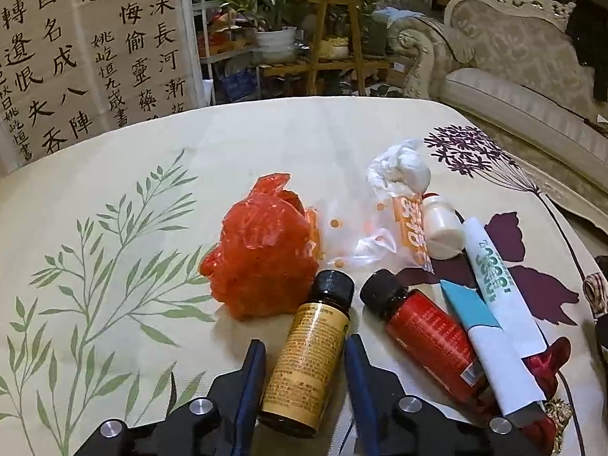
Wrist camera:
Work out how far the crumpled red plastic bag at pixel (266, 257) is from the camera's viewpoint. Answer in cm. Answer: 11.5 centimetres
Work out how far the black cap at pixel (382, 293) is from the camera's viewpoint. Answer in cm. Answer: 13.0 centimetres
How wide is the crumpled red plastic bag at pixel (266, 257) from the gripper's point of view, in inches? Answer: 1.8 inches
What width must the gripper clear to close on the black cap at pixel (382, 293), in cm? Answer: 1.7 centimetres
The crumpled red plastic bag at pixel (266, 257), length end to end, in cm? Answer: 6.7 centimetres
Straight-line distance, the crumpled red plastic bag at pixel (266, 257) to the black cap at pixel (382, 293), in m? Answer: 0.053 metres
